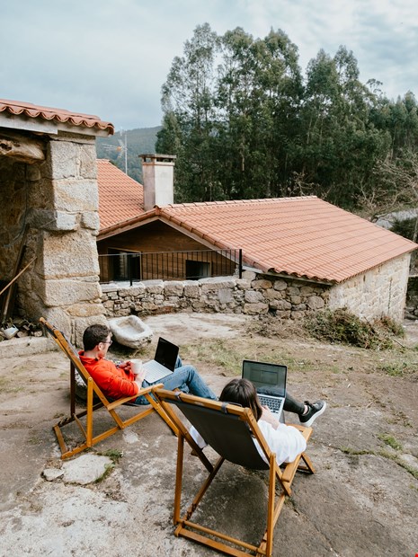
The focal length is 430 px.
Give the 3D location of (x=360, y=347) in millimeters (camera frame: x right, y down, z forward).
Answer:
(2504, 1140, 7176)

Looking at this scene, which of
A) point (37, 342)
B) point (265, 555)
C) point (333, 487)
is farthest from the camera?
point (37, 342)

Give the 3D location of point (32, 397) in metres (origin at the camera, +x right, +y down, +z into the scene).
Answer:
(-1.64, 1.11, 4.03)

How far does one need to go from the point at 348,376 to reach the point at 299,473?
236cm

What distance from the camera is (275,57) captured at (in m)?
30.4

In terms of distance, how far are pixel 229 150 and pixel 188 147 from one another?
296 cm

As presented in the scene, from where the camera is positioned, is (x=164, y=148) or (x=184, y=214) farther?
(x=164, y=148)

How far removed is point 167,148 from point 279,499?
2917cm

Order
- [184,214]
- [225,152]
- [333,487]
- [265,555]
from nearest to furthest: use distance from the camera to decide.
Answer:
1. [265,555]
2. [333,487]
3. [184,214]
4. [225,152]

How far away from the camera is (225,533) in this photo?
2396mm

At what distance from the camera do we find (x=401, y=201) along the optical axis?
26.6 meters

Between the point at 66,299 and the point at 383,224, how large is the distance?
2641 cm

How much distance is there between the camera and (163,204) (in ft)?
47.1

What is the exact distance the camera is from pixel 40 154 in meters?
4.65

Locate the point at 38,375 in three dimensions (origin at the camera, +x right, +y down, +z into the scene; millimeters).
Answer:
(-1809, 1023, 4582)

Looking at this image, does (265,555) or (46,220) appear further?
(46,220)

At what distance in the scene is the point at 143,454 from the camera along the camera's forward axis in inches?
123

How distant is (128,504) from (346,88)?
3318cm

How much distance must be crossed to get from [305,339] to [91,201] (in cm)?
404

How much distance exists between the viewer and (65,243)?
5047 mm

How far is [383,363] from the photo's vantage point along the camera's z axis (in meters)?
5.85

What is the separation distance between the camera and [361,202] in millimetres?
26125

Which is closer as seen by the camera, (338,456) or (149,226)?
(338,456)
